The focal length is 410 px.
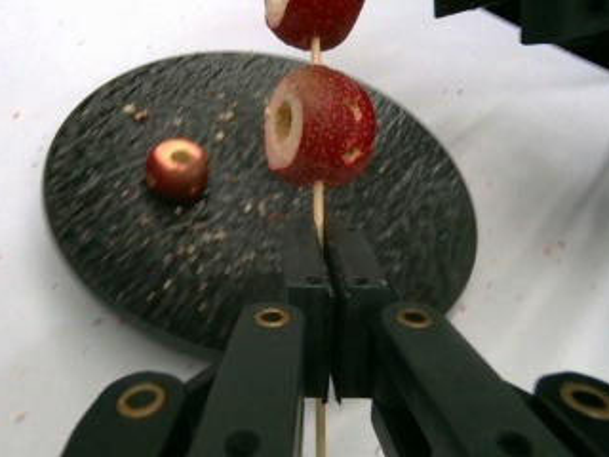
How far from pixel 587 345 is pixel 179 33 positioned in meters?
0.325

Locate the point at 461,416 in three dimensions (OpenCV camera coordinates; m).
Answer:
(0.019, 0.022, 0.050)

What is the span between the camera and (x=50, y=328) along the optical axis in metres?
0.153

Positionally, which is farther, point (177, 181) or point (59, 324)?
point (177, 181)

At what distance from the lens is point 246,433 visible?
0.049m

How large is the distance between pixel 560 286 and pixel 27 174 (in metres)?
0.282

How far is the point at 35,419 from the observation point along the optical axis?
133mm

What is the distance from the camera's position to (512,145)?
0.308m

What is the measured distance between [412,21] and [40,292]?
40.2 cm

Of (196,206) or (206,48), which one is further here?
(206,48)

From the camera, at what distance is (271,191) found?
0.214 m

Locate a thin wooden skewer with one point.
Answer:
(316,204)

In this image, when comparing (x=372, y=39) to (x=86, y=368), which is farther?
(x=372, y=39)

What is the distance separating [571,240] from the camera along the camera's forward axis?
0.255 meters

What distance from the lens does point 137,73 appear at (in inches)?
9.04

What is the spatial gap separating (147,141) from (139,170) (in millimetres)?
21

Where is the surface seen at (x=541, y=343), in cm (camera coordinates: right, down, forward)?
(11.2, 5.5, 20.3)

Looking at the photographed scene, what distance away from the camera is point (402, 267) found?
0.193m
